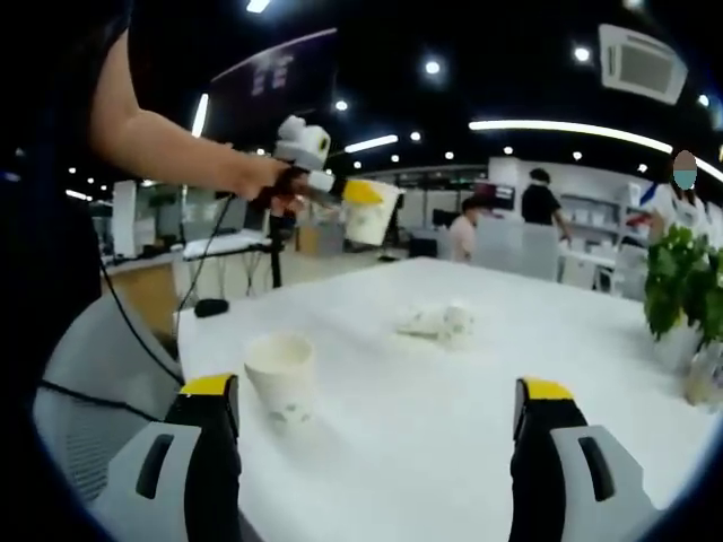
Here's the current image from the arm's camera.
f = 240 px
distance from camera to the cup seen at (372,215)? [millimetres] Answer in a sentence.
I'd say 309 millimetres.
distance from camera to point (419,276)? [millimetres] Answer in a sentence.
I'd say 922 millimetres.
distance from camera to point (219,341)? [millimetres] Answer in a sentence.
I'd say 378 millimetres.
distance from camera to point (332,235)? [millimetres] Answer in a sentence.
I'd say 5162 millimetres.
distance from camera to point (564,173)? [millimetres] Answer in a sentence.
I'd say 3379 millimetres.
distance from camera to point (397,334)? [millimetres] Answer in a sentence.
I'd say 456 millimetres.
